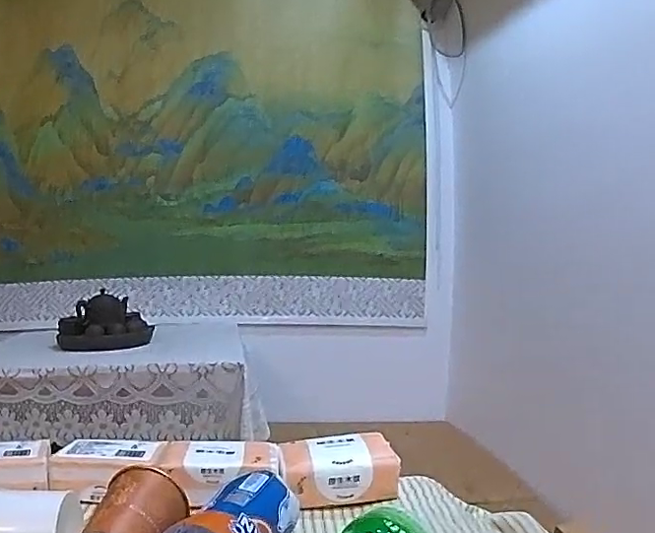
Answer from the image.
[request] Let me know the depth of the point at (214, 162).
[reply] 1.90 meters.
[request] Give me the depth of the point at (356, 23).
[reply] 1.97 meters.
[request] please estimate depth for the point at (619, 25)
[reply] 1.08 meters.
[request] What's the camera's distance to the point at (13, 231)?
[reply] 1.79 meters.
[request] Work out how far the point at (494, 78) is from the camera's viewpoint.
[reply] 1.69 meters.
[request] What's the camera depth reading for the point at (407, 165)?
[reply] 2.01 meters.
